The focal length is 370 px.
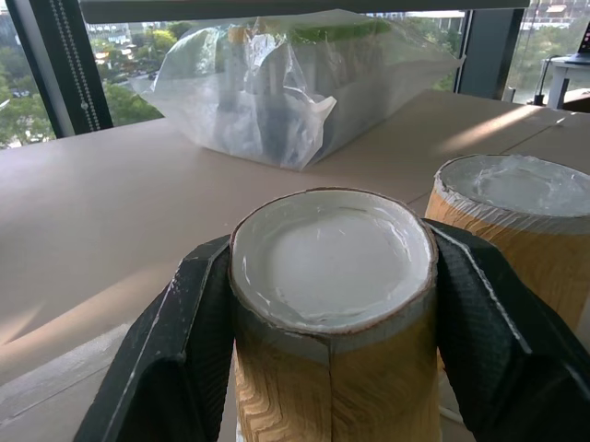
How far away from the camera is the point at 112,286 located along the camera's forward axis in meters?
0.212

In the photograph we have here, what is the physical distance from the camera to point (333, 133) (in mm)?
373

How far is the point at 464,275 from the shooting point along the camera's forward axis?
71 mm

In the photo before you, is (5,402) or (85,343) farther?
(85,343)

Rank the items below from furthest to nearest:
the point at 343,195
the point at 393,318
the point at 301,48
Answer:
the point at 301,48, the point at 343,195, the point at 393,318

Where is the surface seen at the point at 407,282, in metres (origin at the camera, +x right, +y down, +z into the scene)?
(0.023, 0.013, 0.077)

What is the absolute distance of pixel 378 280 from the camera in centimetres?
7.9

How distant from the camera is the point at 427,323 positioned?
0.249 ft

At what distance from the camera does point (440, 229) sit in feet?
0.300

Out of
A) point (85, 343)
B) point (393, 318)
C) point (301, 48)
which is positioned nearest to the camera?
point (393, 318)

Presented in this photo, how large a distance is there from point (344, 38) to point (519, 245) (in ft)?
1.006

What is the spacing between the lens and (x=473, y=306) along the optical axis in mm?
67

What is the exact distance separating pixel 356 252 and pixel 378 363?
2.7 centimetres

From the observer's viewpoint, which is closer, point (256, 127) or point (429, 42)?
point (256, 127)

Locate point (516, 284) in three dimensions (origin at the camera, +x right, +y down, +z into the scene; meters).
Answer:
(0.039, 0.011, 0.064)

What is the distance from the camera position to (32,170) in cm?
38.3

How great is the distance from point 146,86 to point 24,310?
11.39 inches

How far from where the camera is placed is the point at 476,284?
67 millimetres

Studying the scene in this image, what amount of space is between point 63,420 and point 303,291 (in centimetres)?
12.6

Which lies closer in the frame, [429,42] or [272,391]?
[272,391]

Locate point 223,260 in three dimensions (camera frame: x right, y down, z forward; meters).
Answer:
(-0.017, 0.009, 0.086)

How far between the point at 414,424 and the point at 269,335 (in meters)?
0.043

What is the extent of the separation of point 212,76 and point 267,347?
13.80 inches
